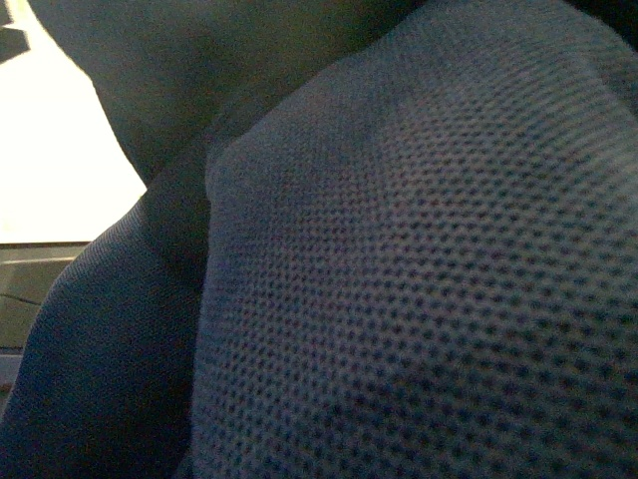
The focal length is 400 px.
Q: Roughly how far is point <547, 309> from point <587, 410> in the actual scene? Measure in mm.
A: 12
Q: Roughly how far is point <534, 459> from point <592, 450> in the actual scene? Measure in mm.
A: 6
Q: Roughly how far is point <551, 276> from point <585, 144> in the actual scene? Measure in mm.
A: 22
